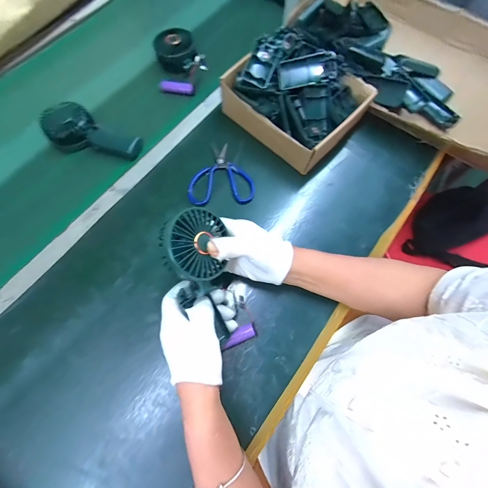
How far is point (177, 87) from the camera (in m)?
0.523
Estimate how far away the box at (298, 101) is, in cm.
47.6
